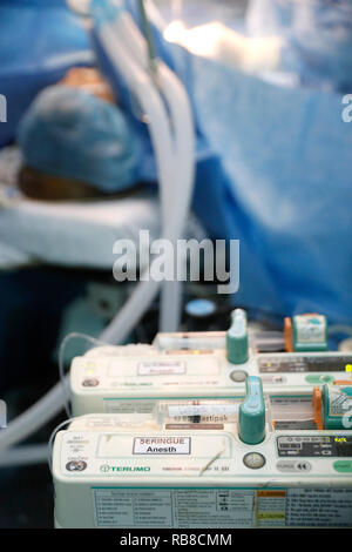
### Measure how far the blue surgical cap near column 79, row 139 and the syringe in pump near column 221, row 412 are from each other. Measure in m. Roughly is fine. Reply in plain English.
The vector from the blue surgical cap near column 79, row 139 to the syringe in pump near column 221, row 412 has a length of 0.85m.

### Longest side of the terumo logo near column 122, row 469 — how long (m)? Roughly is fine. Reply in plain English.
The estimate for the length of the terumo logo near column 122, row 469 is 0.04m.

